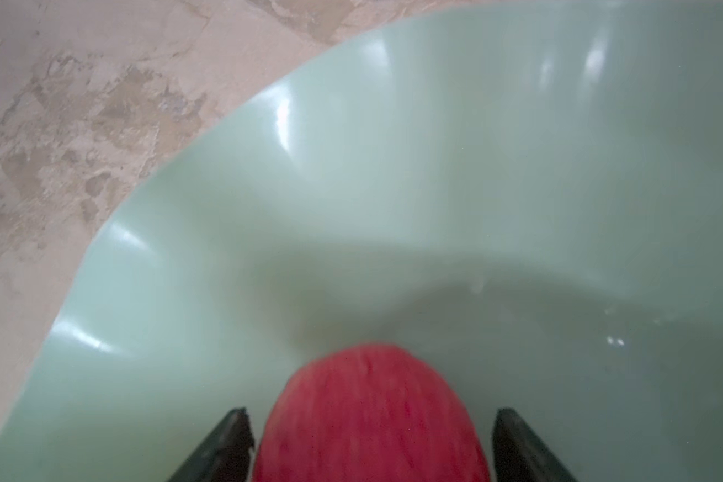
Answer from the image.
Query: Please tell me the depth of the pale green fruit bowl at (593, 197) as seen from the camera. Round it.
Result: 10cm
Query: how much left or right till im lined up with the pale green fruit bowl
Round it.
Result: right by 6cm
Query: Is the pale green fruit bowl higher or lower than the gripper's aim point in the wrist camera, and by what distance? Round it.
Result: up by 5cm
